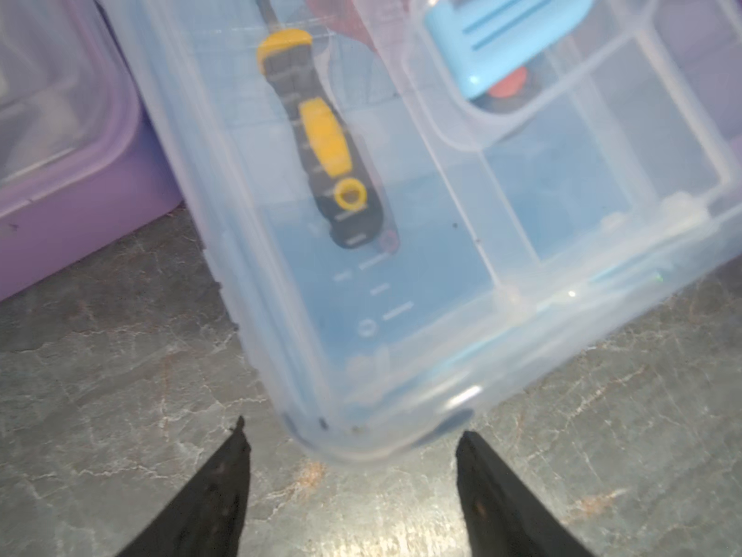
lateral correction for the purple toolbox seen at (35,172):
left
distance camera to the purple toolbox seen at (35,172):
108 mm
